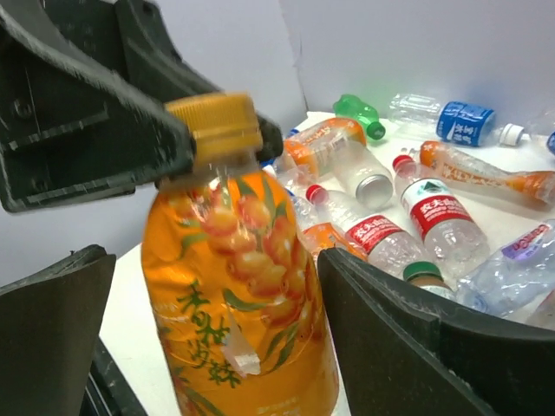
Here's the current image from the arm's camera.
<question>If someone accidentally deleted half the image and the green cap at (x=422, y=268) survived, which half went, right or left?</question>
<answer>left</answer>
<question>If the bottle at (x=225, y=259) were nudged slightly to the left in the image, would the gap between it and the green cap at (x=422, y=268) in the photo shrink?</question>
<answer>no</answer>
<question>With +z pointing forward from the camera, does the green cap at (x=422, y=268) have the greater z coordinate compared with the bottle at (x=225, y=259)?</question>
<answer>yes</answer>
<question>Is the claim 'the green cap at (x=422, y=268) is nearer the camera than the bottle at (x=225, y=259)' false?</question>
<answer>yes</answer>
